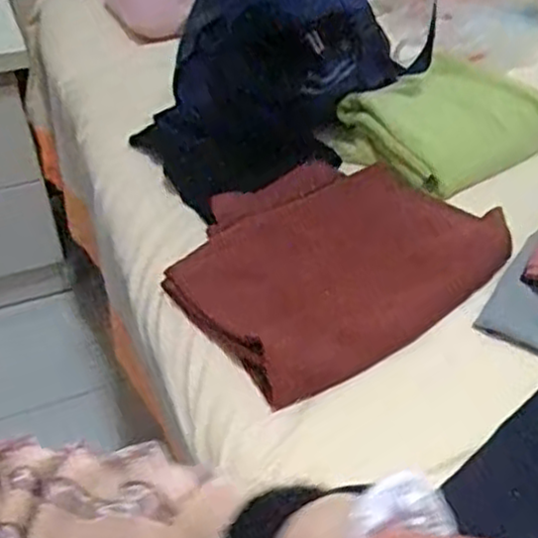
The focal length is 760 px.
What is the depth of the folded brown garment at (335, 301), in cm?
75.9
